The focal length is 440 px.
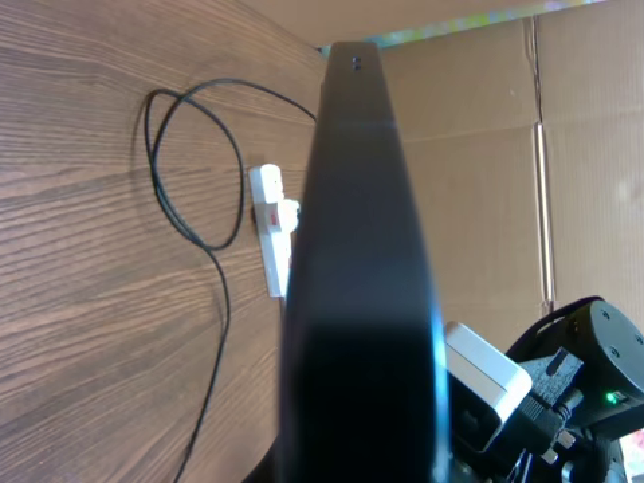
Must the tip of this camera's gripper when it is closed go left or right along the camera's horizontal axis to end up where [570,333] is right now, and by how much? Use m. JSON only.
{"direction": "right", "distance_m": 0.127}

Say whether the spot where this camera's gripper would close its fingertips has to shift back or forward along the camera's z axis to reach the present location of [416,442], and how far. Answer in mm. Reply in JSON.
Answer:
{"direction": "back", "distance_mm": 53}

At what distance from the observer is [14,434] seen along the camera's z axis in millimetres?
355

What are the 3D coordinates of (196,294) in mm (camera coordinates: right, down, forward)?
(-152, 65, 551)

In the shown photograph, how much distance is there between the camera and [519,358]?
24.2 cm

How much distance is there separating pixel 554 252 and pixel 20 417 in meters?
0.914

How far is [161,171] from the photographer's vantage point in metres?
0.515

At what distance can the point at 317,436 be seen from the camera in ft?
0.140

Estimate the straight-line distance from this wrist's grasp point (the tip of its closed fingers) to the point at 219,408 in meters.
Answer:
0.526

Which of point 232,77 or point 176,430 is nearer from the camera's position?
point 176,430

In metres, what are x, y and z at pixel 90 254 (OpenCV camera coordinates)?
(-0.215, 0.012, 0.426)

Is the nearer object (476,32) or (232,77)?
(232,77)

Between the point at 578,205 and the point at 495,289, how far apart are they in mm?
248

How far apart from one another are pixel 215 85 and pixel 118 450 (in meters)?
0.459

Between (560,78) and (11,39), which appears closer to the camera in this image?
(11,39)

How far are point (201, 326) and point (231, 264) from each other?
0.101 meters

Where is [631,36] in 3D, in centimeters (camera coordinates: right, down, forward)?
(59.8, -39.7, 78.5)

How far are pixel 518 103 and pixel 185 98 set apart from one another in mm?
676

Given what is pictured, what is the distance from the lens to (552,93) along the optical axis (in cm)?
85.5

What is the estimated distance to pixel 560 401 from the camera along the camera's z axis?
6.89 inches

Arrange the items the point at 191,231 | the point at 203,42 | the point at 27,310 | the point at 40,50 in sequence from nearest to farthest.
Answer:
1. the point at 27,310
2. the point at 40,50
3. the point at 191,231
4. the point at 203,42

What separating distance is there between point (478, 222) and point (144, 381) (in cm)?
73.8

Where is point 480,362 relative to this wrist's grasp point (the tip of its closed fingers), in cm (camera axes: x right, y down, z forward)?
(5.6, 1.5, 7.4)

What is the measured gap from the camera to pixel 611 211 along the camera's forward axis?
841mm

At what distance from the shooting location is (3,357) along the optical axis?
0.353 m

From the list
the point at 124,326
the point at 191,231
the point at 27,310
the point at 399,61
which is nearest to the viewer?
the point at 27,310

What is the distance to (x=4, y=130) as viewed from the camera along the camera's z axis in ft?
1.203
